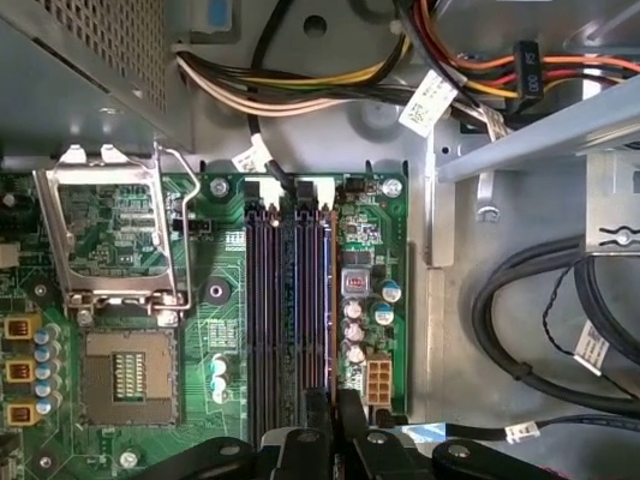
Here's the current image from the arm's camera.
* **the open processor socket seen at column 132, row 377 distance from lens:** 0.197 meters
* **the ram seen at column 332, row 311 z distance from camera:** 0.189 meters
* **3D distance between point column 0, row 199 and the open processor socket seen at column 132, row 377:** 0.092 meters
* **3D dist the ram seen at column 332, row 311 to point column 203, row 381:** 0.064 meters
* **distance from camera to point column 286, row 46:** 0.208 meters
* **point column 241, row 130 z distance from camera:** 0.207 meters
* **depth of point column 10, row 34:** 0.078 meters
